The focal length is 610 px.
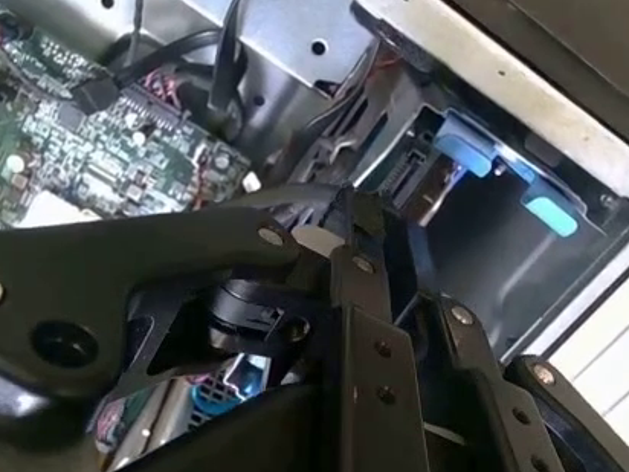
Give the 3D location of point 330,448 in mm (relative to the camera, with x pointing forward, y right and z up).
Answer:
(71, 2, -25)

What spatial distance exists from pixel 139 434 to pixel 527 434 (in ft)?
0.846

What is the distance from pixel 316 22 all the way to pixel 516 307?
117 mm

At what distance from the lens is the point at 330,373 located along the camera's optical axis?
8.5 centimetres

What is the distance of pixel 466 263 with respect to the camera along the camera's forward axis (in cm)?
24.4

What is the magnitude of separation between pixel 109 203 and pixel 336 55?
16.5 cm

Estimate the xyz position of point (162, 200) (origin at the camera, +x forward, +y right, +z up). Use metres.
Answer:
(0.318, -0.078, 0.018)

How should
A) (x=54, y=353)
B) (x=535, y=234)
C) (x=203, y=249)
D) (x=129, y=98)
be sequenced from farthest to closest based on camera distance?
(x=129, y=98) > (x=535, y=234) > (x=203, y=249) > (x=54, y=353)

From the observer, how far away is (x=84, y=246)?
86 millimetres

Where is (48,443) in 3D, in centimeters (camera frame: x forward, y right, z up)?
(6.7, -2.9, -2.3)

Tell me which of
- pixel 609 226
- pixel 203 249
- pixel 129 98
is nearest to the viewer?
pixel 203 249

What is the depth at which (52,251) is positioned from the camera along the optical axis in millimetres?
82

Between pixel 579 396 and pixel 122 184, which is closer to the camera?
pixel 579 396

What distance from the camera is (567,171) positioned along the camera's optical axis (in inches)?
6.47

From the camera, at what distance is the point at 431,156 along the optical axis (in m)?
0.170

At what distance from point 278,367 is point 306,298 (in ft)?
0.044

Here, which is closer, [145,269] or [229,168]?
[145,269]

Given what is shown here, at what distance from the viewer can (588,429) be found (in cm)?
10.0

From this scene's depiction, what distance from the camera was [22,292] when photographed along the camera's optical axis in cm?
7.3

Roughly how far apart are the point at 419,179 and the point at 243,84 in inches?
6.12

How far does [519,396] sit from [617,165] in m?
0.082

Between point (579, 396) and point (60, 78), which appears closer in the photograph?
point (579, 396)

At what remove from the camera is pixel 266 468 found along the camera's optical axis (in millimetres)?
72
